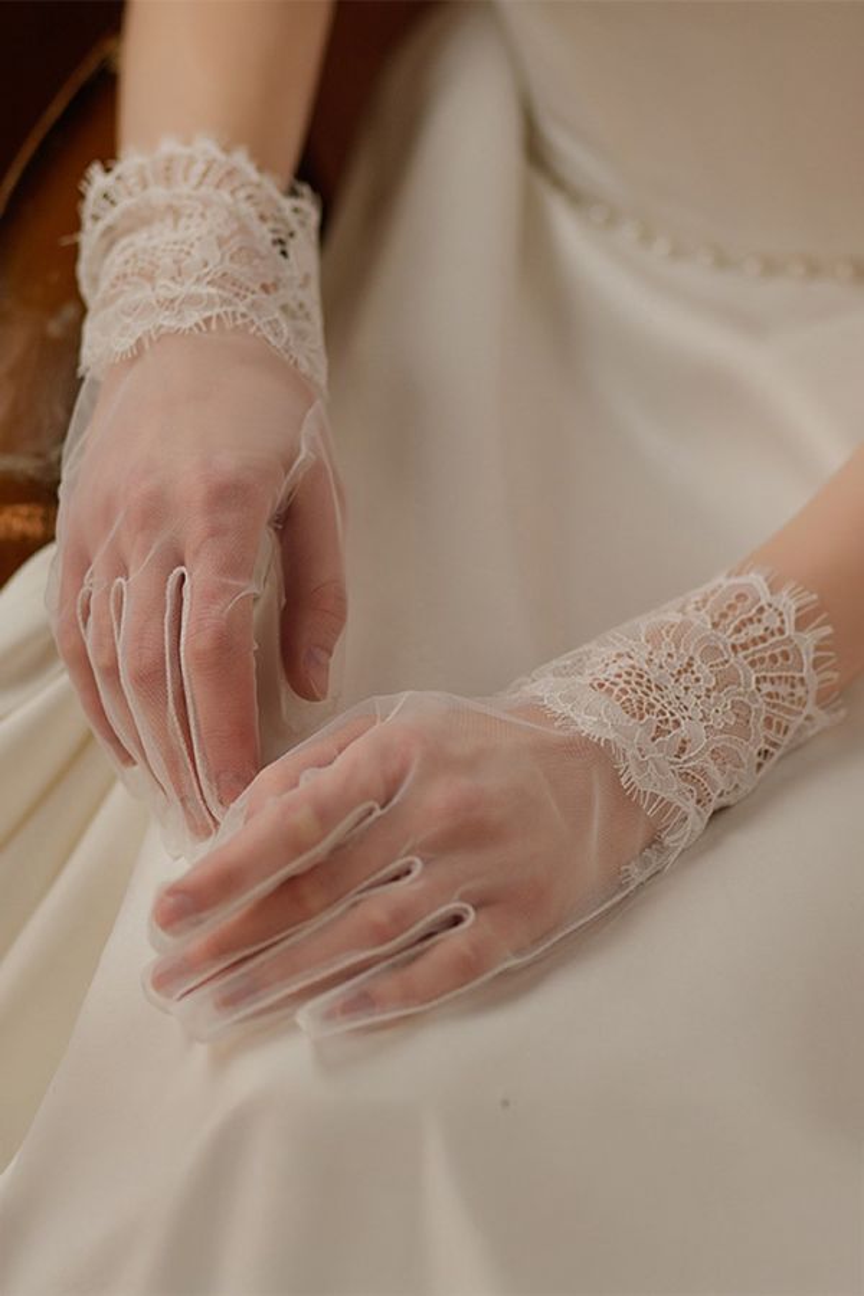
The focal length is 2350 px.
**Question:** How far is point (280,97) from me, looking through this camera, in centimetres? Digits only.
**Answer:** 81.5

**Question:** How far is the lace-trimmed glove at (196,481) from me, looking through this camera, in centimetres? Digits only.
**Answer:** 69.0

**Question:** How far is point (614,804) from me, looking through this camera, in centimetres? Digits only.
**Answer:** 64.2

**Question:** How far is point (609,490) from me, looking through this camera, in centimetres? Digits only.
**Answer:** 78.3

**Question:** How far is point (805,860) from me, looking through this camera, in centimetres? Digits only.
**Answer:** 64.5

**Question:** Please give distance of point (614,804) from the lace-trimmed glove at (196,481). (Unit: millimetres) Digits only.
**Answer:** 158

